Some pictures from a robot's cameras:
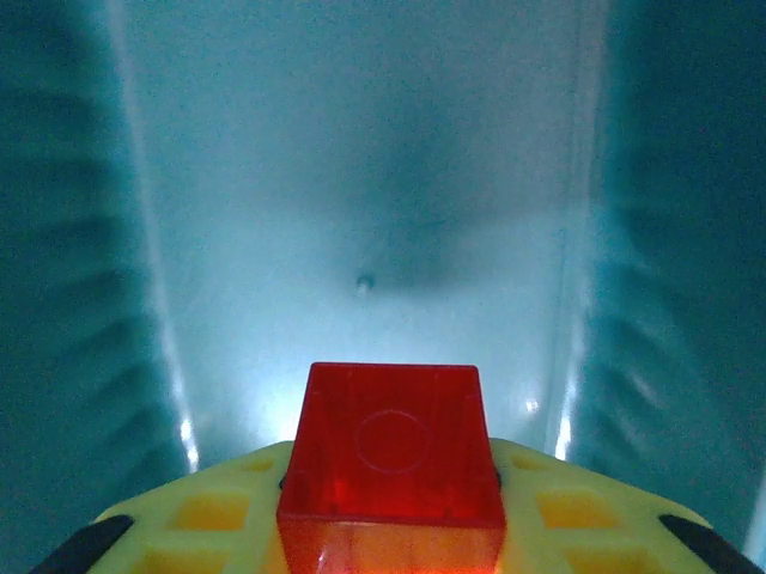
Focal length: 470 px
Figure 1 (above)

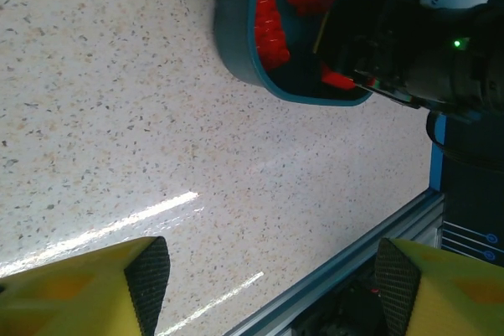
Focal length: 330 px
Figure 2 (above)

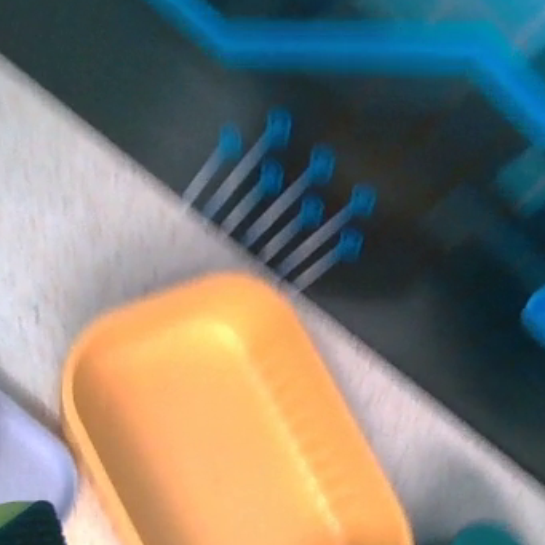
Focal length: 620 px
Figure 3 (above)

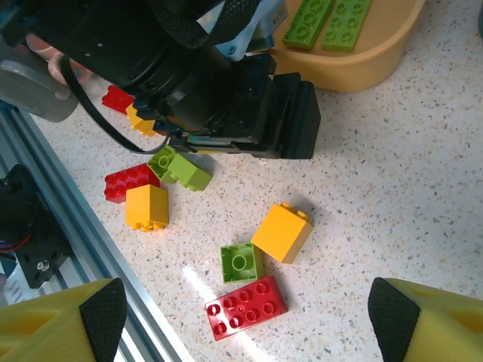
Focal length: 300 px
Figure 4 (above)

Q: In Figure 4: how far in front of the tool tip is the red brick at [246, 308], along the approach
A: Approximately 10 cm.
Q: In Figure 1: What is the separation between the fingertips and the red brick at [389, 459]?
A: Approximately 2 cm.
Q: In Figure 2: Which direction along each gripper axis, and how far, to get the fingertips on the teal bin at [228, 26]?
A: 3 cm left, then 4 cm up, then 17 cm forward.
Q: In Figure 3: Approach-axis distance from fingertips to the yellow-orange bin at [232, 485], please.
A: Approximately 25 cm.
